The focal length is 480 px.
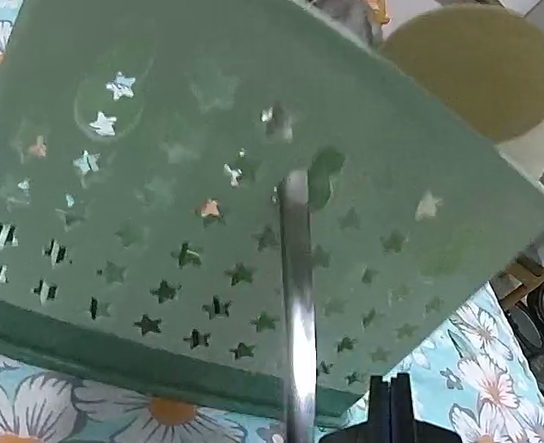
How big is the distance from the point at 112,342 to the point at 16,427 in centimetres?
4.5

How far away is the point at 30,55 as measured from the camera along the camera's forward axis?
0.10 metres

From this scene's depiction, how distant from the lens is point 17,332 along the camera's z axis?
14.6 cm

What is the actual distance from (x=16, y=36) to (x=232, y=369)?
0.13 m

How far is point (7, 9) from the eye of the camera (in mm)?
262

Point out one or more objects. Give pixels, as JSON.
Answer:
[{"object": "pale green utensil holder", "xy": [193, 189]}, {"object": "metal handle", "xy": [300, 314]}]

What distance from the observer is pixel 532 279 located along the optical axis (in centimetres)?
101.6

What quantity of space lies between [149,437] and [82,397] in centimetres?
2.8

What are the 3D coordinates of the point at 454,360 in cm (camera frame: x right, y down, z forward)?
(11.4, 8.8, 27.9)

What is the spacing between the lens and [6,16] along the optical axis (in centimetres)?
25.8

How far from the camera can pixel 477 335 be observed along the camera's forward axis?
323 mm

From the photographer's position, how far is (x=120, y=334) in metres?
0.15

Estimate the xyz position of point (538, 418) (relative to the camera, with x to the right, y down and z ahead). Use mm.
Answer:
(192, 144, 292)

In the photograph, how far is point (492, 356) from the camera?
316 mm
